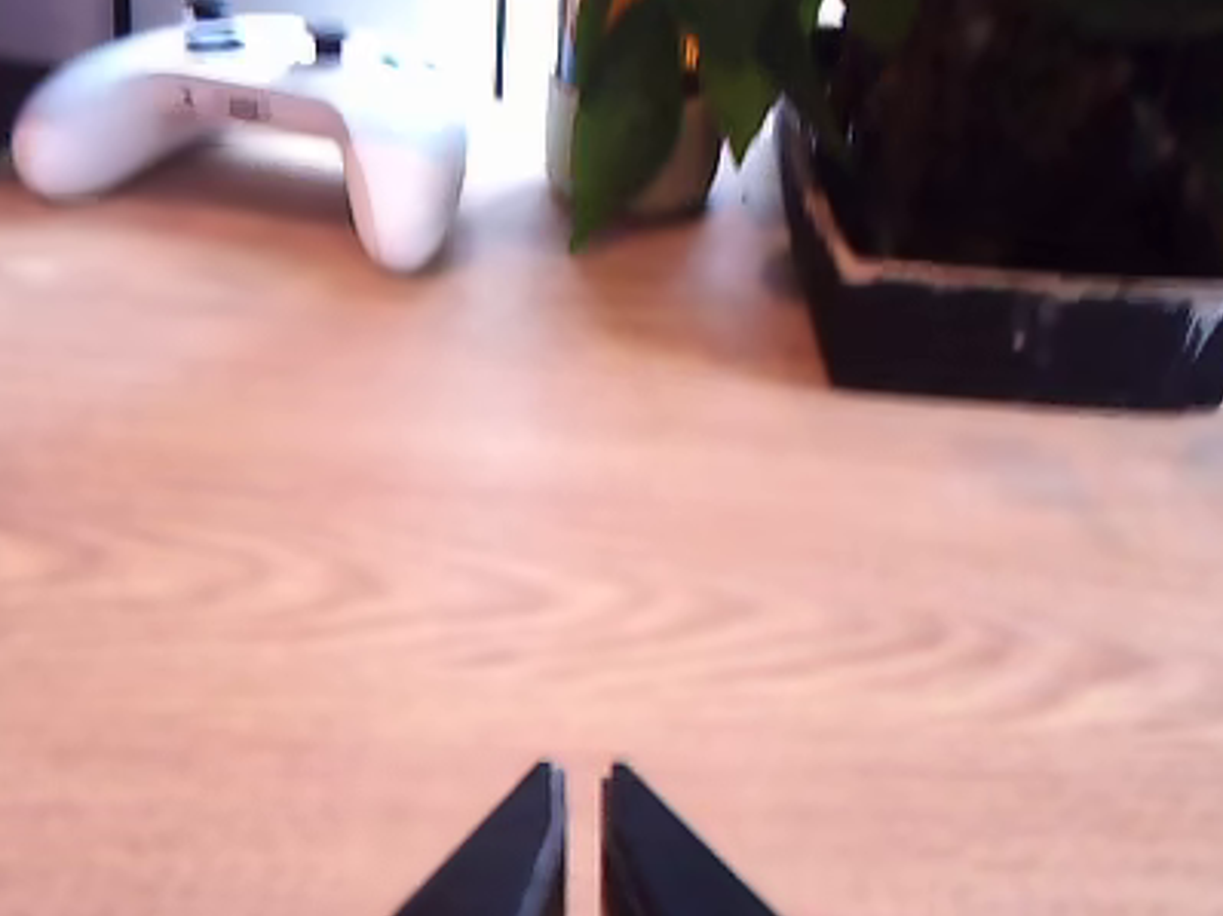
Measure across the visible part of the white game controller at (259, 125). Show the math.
True span ~ 14.9 cm
Edges: (46, 80), (463, 169)
Span in the image = sqrt((463 - 46)**2 + (169 - 80)**2) = 426 px
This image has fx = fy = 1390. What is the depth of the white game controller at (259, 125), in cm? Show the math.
Distance = focal length * true span / span in the image = 1390 * 14.9 / 426 = 48.6 cm
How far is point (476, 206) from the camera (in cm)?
50.5
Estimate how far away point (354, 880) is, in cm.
25.8
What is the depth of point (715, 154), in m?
0.502
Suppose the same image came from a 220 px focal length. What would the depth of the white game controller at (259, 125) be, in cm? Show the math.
Distance = focal length * true span / span in the image = 220 * 14.9 / 426 = 7.7 cm
